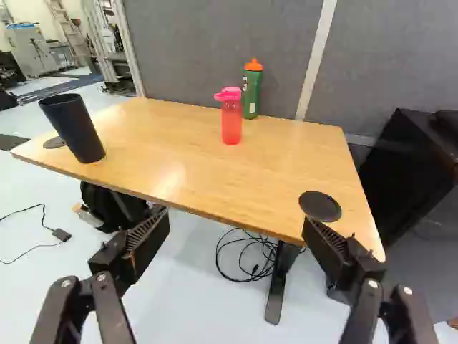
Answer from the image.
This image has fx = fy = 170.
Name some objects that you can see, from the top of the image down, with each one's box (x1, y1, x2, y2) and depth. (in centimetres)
1. ladder: [47, 0, 89, 66], 534.1 cm
2. green water bottle: [243, 58, 263, 119], 64.9 cm
3. pink water bottle: [213, 87, 243, 145], 49.4 cm
4. black cup: [39, 94, 105, 163], 38.2 cm
5. black cabinet: [359, 109, 458, 247], 50.2 cm
6. black backpack: [80, 181, 149, 233], 100.3 cm
7. black cable: [215, 227, 278, 282], 99.3 cm
8. black power adapter: [52, 228, 72, 242], 105.6 cm

